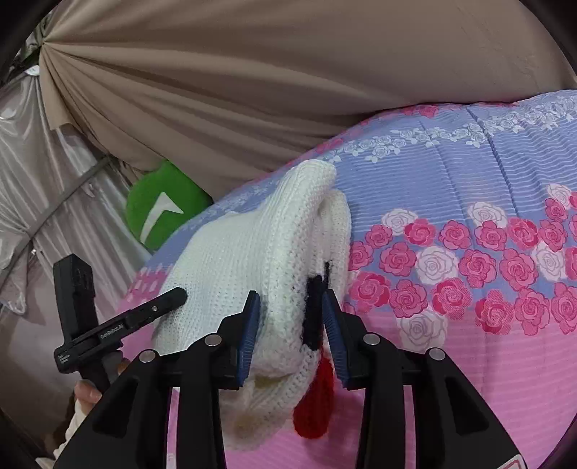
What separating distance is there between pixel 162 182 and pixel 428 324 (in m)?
0.750

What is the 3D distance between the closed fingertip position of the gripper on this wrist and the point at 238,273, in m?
0.055

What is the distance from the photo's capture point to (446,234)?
0.157 meters

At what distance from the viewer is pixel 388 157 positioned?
25.5 cm

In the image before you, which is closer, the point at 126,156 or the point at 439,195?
the point at 439,195

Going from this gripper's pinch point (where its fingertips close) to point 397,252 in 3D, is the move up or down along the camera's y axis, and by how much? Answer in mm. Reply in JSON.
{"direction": "up", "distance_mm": 27}

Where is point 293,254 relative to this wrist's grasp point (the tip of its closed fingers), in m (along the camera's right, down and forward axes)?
(0.001, -0.029, 0.001)

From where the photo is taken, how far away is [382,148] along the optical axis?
0.881 feet

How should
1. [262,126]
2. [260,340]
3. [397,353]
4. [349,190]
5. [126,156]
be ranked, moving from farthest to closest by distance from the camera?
[126,156] → [262,126] → [349,190] → [260,340] → [397,353]

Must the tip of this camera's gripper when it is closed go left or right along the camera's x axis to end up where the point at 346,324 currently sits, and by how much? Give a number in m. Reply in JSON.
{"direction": "right", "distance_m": 0.022}

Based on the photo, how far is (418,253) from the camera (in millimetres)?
164

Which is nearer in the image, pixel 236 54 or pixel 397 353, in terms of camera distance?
pixel 397 353

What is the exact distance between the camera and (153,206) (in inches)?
25.30

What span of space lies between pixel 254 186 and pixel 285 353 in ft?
1.377

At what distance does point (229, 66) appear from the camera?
0.973 feet

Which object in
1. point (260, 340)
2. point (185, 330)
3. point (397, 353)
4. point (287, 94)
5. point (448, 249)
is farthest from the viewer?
point (287, 94)

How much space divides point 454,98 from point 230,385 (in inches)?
17.93

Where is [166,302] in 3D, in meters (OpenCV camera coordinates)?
(-0.118, 0.058, 0.187)

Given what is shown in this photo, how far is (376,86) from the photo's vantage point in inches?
10.99

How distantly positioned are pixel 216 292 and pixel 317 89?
349 mm

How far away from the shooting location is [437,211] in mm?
176

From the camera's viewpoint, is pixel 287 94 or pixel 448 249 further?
pixel 287 94

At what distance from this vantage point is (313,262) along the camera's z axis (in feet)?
0.473

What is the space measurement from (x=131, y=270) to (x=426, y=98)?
100.0cm

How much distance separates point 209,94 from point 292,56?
0.209 metres

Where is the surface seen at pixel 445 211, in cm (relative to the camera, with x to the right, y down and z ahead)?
(14.6, -2.8, 17.0)

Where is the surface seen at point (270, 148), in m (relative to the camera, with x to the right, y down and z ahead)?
(-0.043, -0.219, 0.489)
